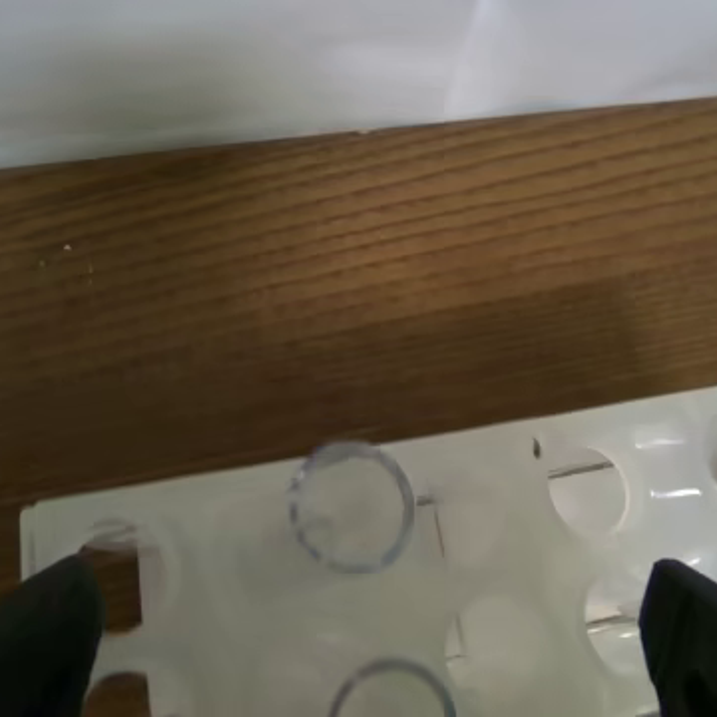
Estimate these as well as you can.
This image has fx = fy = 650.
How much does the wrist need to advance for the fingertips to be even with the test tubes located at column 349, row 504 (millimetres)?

21 mm

